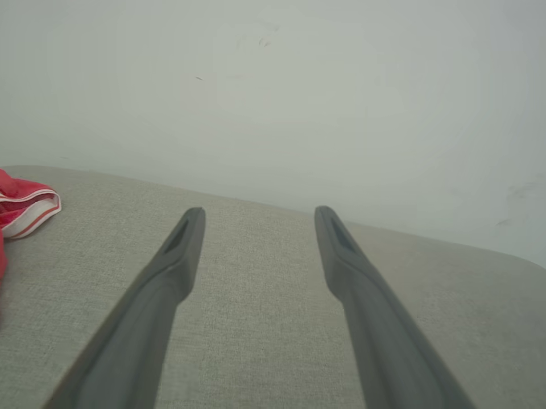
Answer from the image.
1. Pick the nearer of the surface at column 154, row 334 and the surface at column 222, row 150.
The surface at column 154, row 334
2. Pick the nearer of the surface at column 318, row 50 and the surface at column 277, row 266.
The surface at column 277, row 266
3. Pick the nearer of the surface at column 508, row 50 and the surface at column 289, row 221.
The surface at column 289, row 221
4. What's the camera's distance to the surface at column 378, row 17?
Approx. 496 millimeters
5. Distance from the surface at column 222, row 150 to the surface at column 154, row 334?
Approx. 555 millimeters
